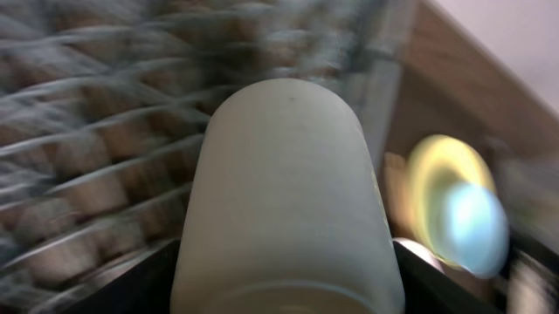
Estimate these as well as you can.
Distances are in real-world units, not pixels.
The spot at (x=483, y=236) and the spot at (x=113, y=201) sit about 48 cm from each other.
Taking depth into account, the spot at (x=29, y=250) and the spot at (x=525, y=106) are 83 cm apart.
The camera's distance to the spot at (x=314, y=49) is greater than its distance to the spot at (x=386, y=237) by 27 cm.
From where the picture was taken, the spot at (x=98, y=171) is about 24 cm away.
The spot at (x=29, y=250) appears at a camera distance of 21 cm.
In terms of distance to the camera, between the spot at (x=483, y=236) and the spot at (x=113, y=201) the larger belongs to the spot at (x=483, y=236).
